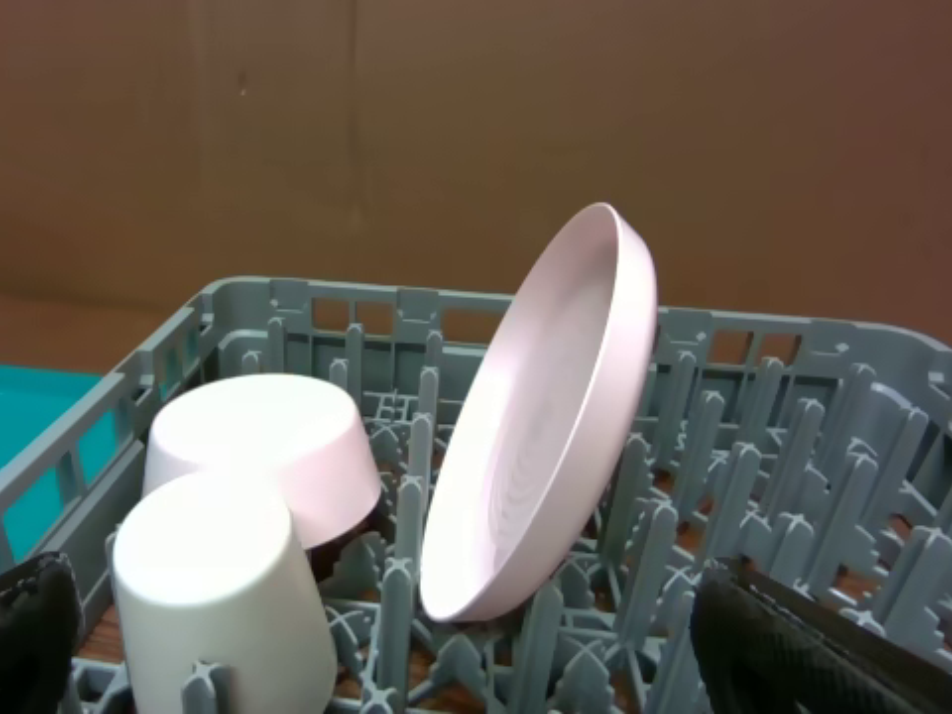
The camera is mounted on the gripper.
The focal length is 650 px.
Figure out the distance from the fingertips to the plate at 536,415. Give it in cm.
24.0 centimetres
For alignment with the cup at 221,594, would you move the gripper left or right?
left
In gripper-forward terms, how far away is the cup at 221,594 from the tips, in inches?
2.8 inches
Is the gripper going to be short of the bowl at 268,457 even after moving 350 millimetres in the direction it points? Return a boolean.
false
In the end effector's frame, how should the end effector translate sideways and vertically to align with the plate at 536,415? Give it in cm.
7.5 centimetres right, then 9.1 centimetres down
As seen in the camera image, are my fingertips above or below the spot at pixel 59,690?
above
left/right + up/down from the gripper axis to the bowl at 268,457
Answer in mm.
51 millimetres left, then 85 millimetres down
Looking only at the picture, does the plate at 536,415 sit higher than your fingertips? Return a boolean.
true
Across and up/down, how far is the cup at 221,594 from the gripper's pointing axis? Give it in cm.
4.9 centimetres left, then 7.3 centimetres down
